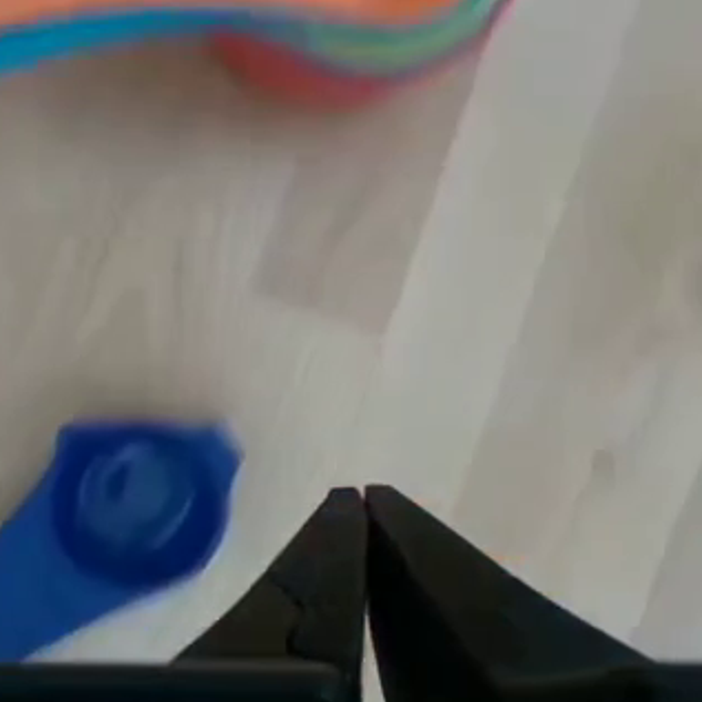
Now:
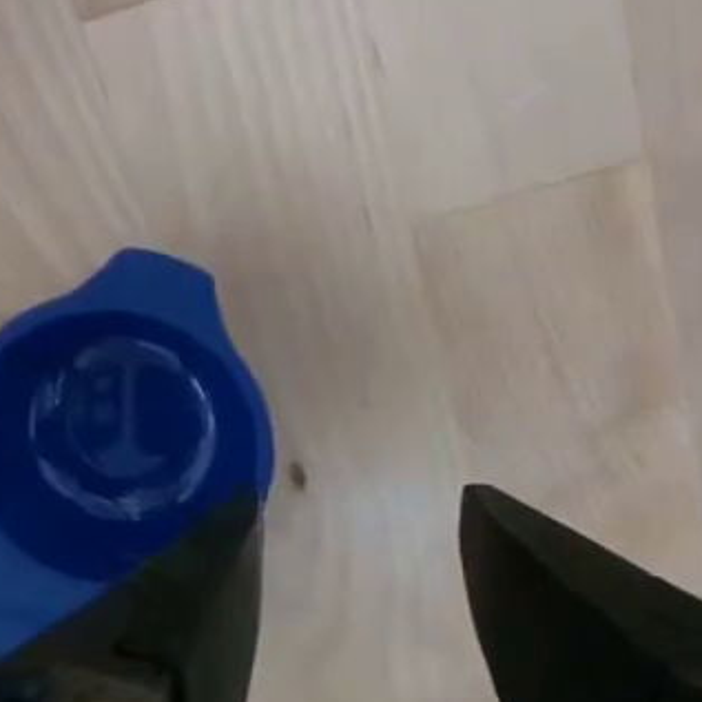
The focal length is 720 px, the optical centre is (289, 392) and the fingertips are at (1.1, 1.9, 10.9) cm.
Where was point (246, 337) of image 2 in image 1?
[240, 499]
